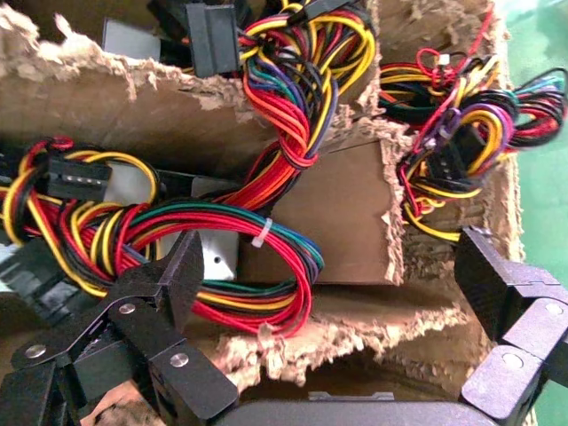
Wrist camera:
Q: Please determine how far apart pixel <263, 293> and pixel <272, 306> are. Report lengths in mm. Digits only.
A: 9
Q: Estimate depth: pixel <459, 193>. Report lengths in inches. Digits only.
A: 7.2
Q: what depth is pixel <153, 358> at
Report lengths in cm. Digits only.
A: 8.2
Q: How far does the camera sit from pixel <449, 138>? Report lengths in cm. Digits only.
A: 18.7
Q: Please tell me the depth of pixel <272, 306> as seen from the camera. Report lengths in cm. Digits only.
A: 19.2
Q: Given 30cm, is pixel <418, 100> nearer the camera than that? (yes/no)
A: yes
